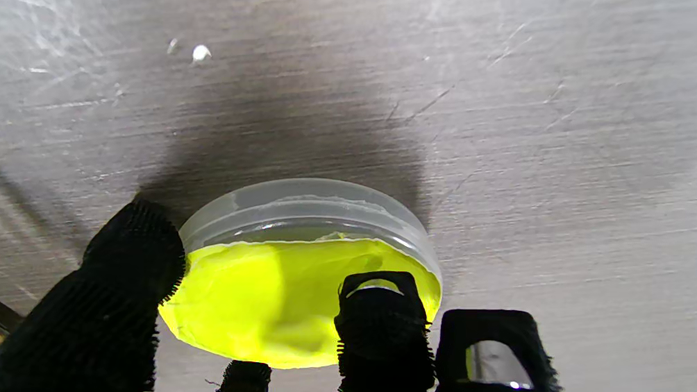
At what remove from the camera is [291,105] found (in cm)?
8.3

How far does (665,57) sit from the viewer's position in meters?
0.087

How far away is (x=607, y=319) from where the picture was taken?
18.4cm

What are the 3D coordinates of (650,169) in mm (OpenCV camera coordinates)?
(82, -7, 112)

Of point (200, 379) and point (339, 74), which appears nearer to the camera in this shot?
point (339, 74)

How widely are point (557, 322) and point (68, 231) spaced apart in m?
0.200

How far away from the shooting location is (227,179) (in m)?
0.089

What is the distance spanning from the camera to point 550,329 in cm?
18.8

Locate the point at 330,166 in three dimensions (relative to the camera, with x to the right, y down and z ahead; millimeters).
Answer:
(-4, -7, 91)

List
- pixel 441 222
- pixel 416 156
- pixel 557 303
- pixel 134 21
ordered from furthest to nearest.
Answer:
pixel 557 303 > pixel 441 222 > pixel 416 156 > pixel 134 21

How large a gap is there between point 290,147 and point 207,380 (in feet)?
0.512

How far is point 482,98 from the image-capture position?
0.088 meters

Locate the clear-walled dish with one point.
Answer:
(294, 292)

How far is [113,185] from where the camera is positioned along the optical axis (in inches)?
3.60

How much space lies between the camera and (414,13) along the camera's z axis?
73 millimetres

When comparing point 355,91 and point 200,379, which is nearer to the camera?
point 355,91

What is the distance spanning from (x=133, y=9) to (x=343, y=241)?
0.062 metres

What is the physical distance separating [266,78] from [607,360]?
25.8 centimetres
